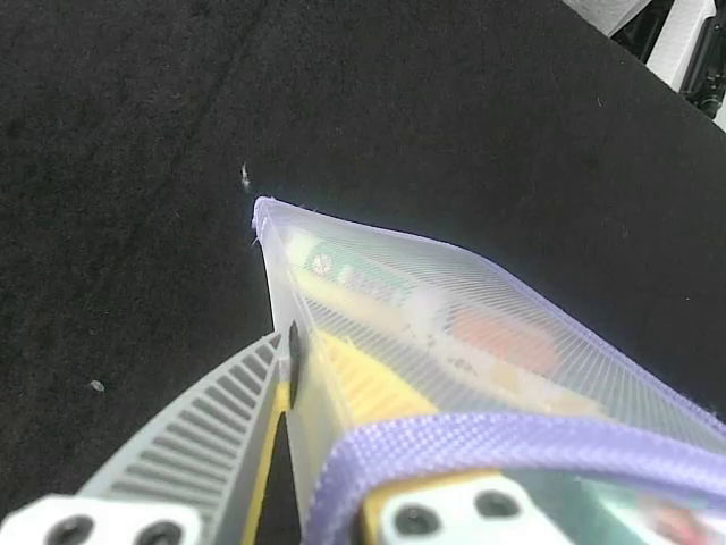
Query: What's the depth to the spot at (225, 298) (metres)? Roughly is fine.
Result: It's roughly 0.25 m from the lens.
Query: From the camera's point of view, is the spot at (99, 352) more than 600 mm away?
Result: No
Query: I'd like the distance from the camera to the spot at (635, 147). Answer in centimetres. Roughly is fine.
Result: Depth: 29 cm.
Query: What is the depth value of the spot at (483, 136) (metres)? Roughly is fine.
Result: It's about 0.27 m away.
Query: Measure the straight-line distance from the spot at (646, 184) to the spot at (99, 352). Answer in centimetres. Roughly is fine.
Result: Roughly 30 cm.
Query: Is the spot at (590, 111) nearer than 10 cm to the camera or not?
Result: No
